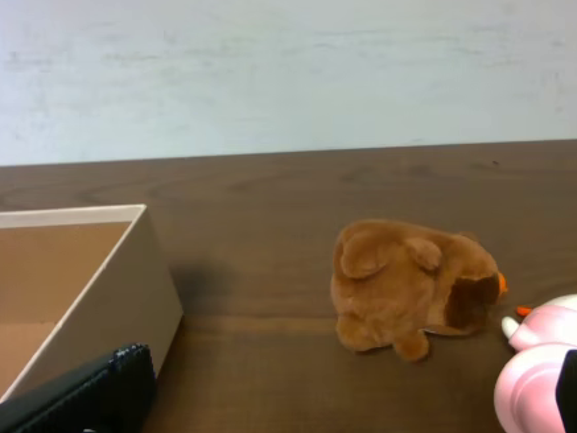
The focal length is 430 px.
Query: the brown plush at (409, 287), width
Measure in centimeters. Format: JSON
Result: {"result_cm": 11.3}
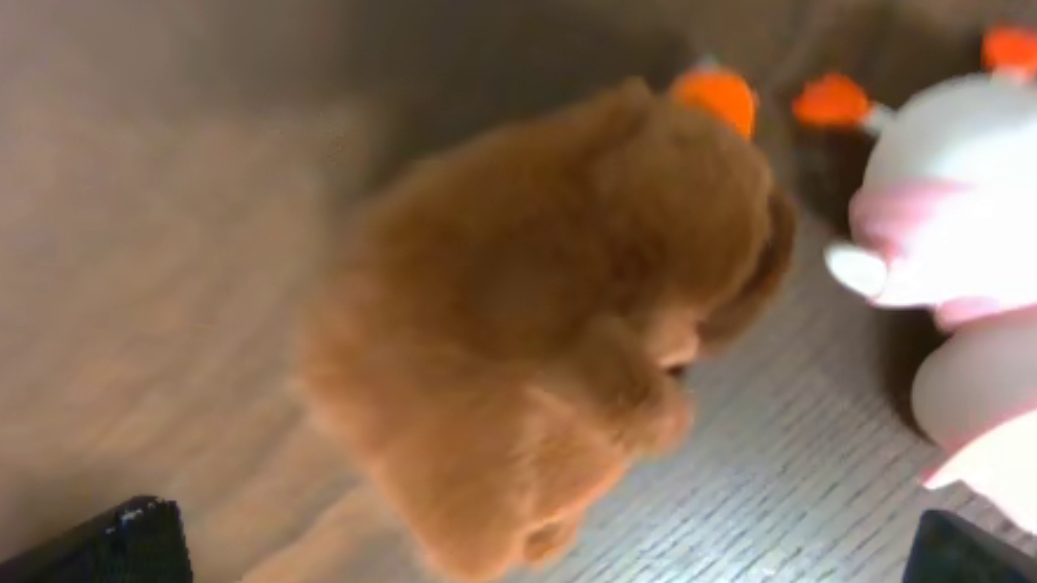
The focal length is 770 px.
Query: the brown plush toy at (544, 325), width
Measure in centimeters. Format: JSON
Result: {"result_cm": 10.3}
